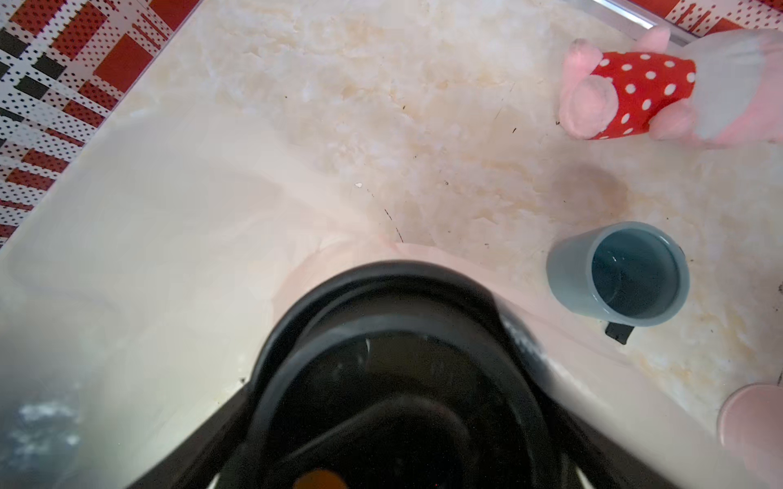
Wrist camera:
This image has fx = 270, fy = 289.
[request] Please estimate the fingertips' distance from the pink plush @ (705, 97). Answer in cm. Digits only.
[reply] 33.7
[request] How far from the tips of my gripper is the short grey-blue cup @ (618, 276)? Answer in cm. Digits only.
[reply] 28.0
